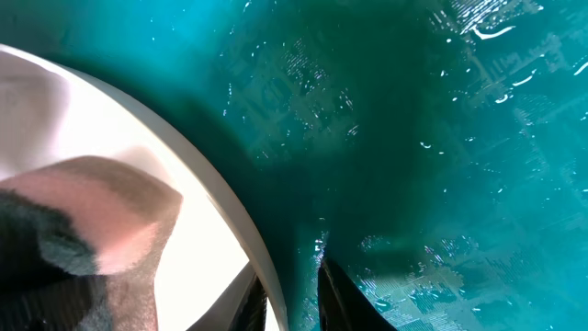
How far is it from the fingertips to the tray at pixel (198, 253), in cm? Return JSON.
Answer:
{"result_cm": 3.4}
